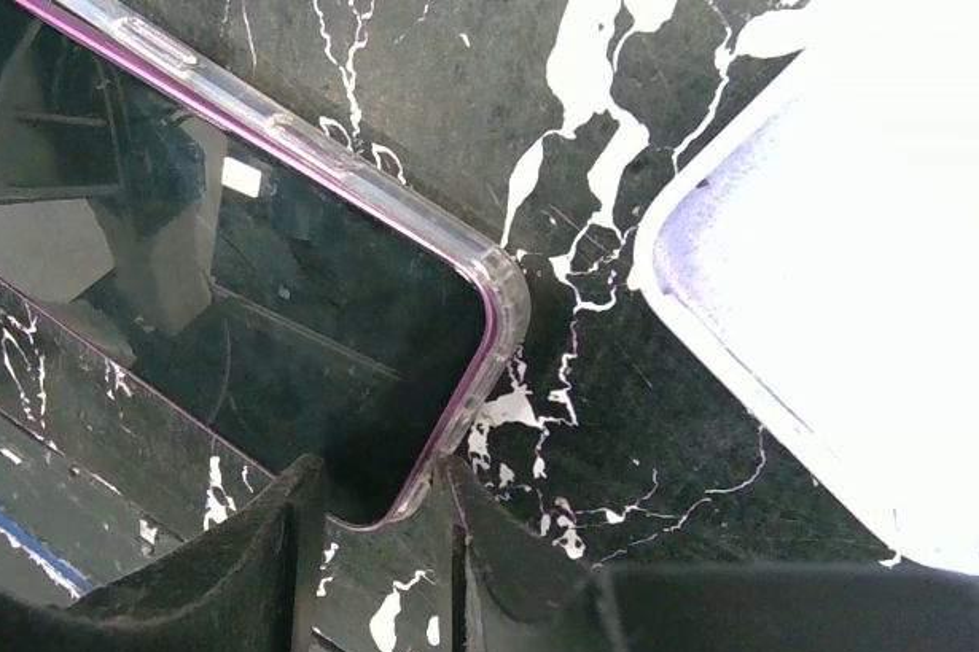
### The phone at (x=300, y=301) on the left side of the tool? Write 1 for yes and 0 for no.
1

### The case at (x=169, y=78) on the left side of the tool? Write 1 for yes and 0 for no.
1

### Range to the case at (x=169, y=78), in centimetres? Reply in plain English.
13.5 cm from the camera.

